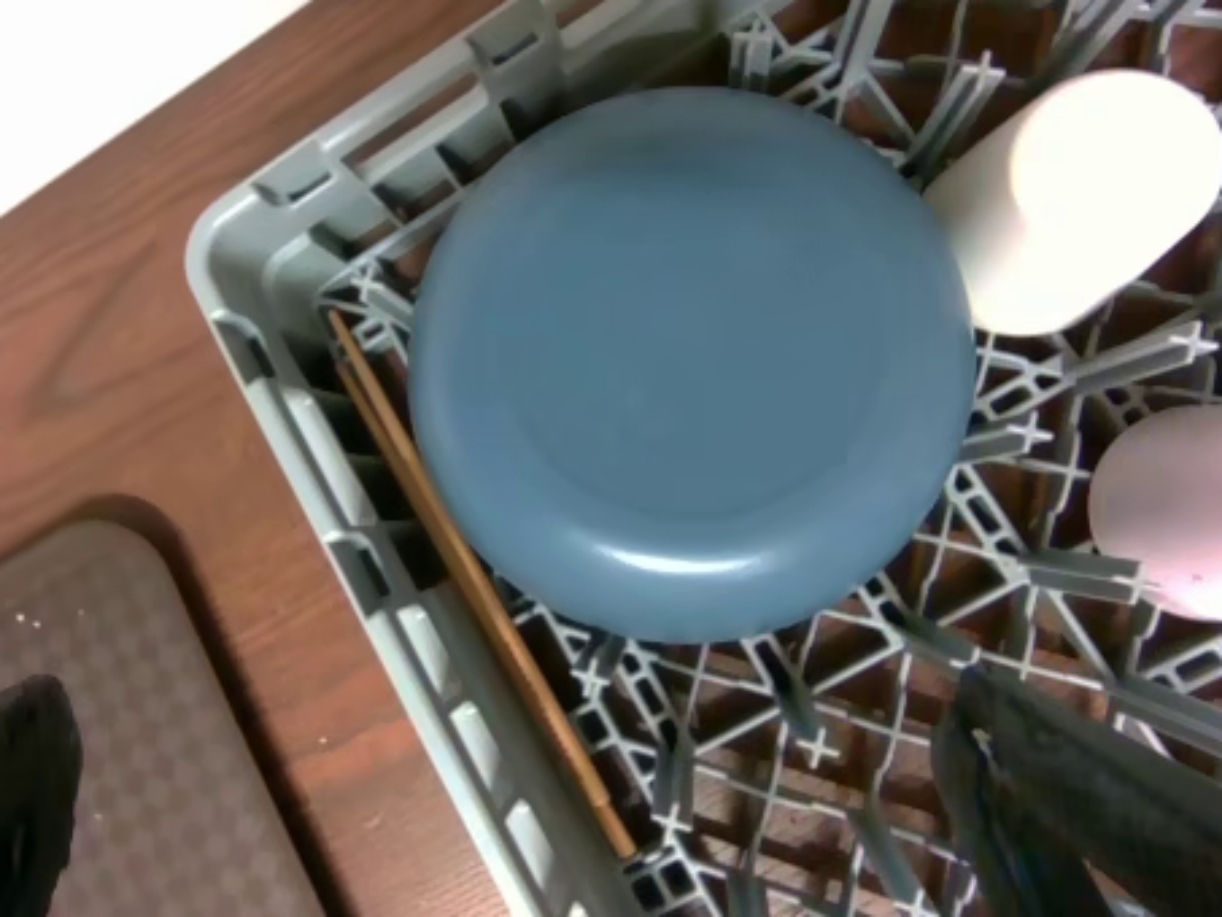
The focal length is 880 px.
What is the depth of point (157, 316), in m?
0.444
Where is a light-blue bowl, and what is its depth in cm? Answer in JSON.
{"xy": [697, 341], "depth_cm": 27.2}
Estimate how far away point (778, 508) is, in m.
0.266
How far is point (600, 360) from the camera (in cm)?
27.8
